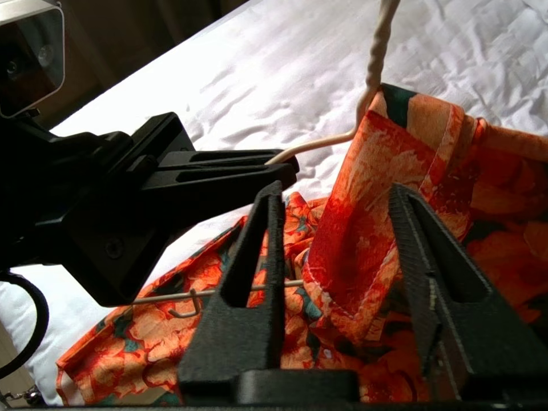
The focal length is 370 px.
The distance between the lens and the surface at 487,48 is 27 in.
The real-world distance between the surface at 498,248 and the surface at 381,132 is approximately 3 in.
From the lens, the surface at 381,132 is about 6 in away.
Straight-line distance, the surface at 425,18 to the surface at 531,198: 29 in.
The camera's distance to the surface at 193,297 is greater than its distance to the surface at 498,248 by 15 in.
